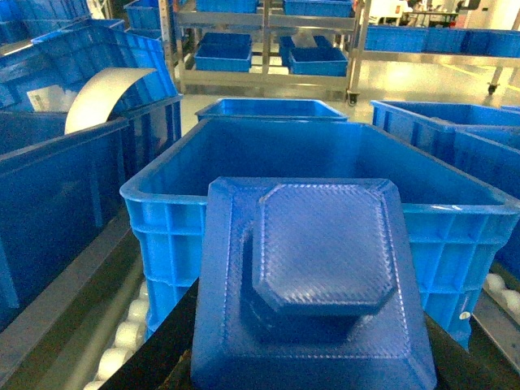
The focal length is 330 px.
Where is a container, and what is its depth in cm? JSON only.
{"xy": [305, 106], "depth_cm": 104.4}
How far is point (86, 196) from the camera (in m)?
0.487
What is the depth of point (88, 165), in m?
0.482
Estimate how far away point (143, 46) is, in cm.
82.1
